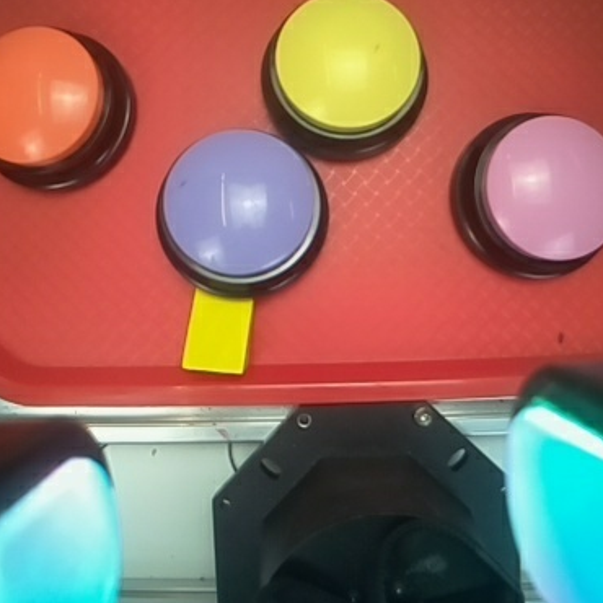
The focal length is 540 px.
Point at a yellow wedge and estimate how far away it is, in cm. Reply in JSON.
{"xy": [219, 334], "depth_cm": 26.8}
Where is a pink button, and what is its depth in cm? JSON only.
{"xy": [551, 188], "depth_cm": 25.6}
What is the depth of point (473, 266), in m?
0.290
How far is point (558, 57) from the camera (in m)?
0.299
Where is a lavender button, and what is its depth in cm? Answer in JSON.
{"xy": [238, 206], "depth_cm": 25.2}
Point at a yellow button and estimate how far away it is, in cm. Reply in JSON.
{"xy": [347, 62], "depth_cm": 25.8}
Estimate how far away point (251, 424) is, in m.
0.283
